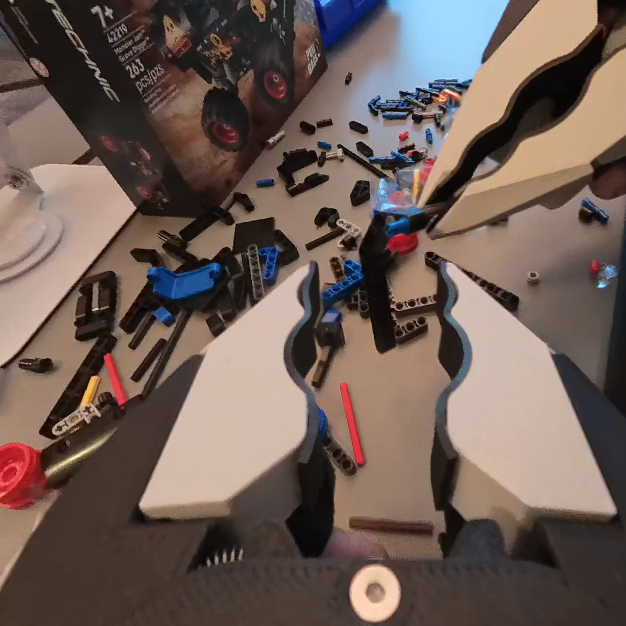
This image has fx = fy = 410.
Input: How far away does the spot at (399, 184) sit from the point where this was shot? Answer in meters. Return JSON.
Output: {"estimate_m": 0.276}
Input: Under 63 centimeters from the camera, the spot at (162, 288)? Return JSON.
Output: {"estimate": true}
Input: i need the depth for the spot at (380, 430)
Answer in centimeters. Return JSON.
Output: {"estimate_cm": 21.8}
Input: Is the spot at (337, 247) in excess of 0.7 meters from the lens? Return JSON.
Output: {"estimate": false}
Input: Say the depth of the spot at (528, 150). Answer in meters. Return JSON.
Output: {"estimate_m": 0.136}
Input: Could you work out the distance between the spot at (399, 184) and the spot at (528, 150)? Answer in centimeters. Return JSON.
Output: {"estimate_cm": 14.4}
